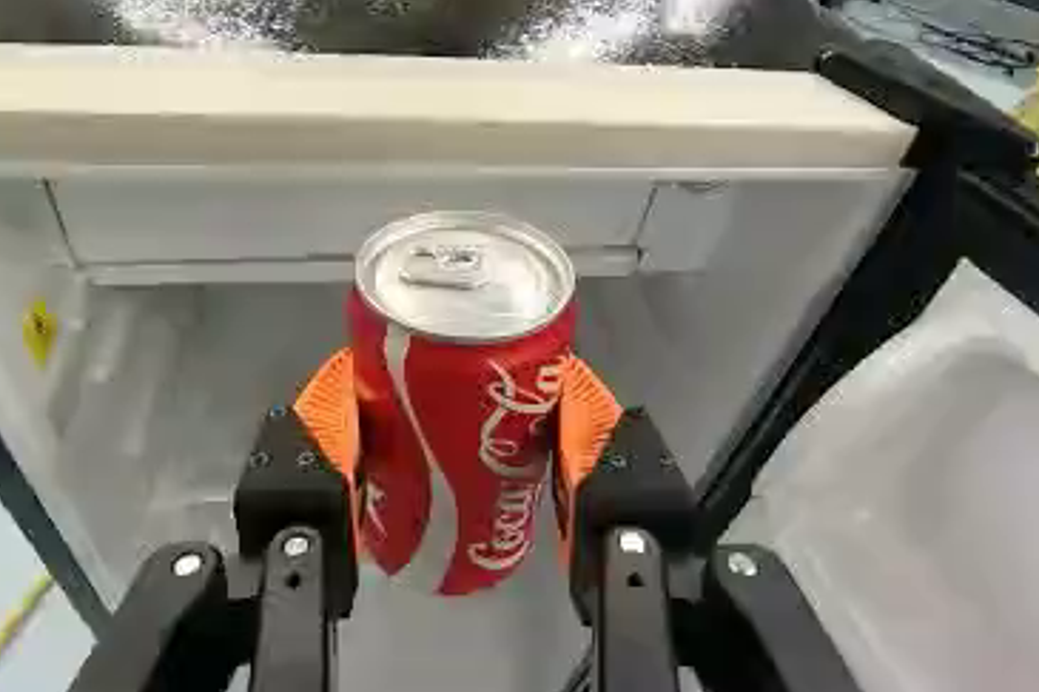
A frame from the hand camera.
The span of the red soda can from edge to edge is 50 mm.
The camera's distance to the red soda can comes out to 171 mm.
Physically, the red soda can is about 110 mm in length.
